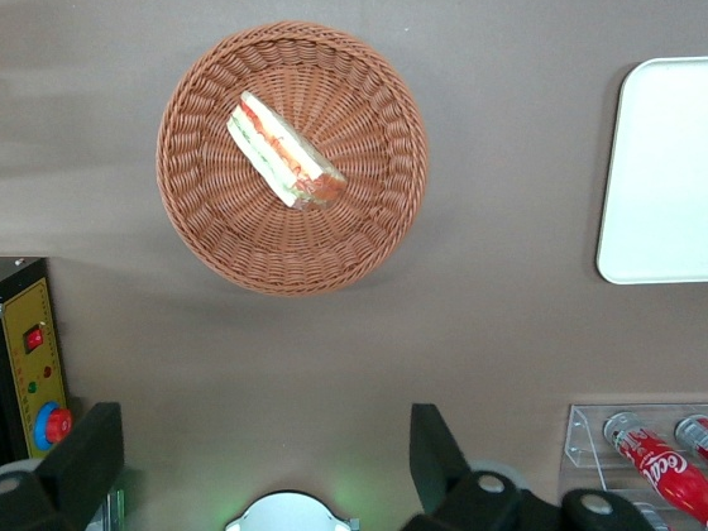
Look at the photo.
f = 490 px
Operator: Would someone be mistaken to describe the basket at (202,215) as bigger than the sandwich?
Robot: No
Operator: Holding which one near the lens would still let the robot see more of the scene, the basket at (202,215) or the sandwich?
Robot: The sandwich
